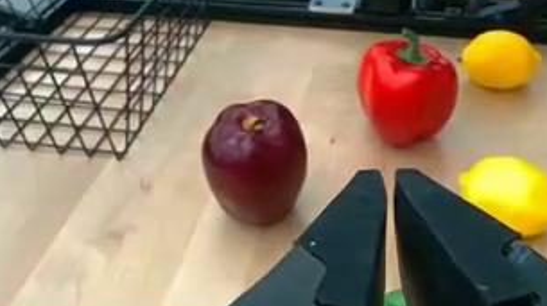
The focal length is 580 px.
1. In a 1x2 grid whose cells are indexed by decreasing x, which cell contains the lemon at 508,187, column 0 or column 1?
column 0
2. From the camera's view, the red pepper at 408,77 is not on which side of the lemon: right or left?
right
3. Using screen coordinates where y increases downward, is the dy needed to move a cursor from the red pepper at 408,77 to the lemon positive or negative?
positive
